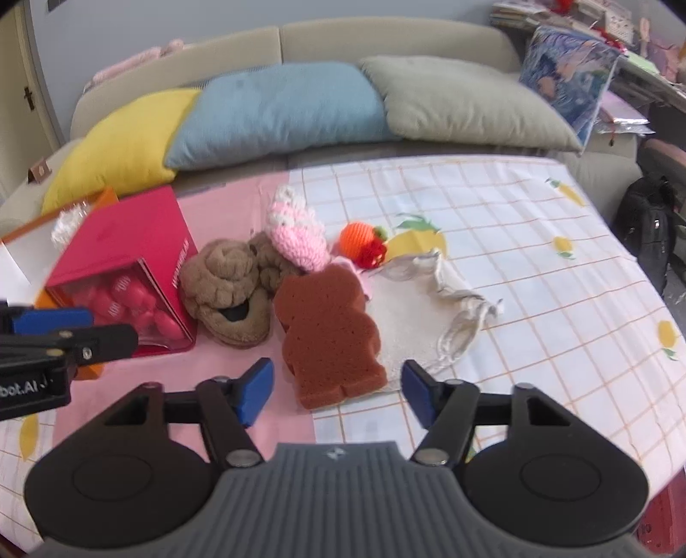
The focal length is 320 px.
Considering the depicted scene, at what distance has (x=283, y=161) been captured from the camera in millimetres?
584

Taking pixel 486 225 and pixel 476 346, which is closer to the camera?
pixel 476 346

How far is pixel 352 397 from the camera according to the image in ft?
0.80

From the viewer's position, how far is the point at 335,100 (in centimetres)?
51.0

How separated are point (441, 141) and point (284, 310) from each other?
1.490ft

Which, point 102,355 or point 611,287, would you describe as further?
point 611,287

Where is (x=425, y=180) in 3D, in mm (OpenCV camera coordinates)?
(130, -163, 447)

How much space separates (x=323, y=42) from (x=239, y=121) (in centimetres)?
74.5

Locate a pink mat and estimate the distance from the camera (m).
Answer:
(223, 206), 0.453 m

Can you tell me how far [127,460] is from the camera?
0.05 m

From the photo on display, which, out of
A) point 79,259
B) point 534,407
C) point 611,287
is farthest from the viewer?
point 611,287

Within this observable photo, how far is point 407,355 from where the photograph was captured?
0.851ft

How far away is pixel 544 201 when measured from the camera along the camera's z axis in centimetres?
41.5

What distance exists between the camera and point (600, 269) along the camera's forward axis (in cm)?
31.0

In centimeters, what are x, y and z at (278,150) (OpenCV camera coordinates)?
(-10.8, -25.0, 53.4)

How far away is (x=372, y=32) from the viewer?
0.91 metres

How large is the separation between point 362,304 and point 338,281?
30 mm

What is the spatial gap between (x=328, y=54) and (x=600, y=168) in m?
0.96

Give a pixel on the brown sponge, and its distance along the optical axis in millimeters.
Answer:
[332,334], 241 millimeters
